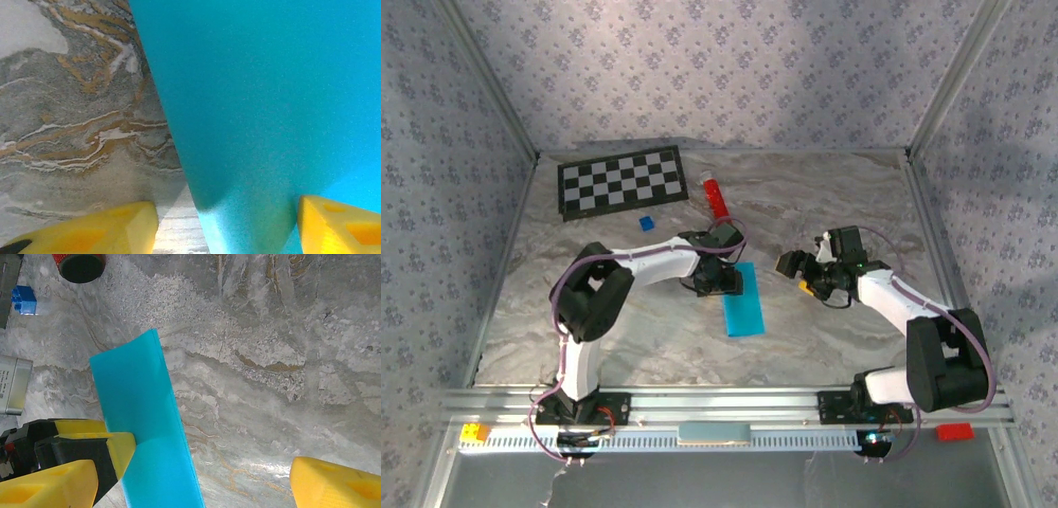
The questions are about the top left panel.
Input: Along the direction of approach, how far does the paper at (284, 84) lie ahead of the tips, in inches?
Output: 0.4 in
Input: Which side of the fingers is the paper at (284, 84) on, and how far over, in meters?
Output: right: 0.019 m
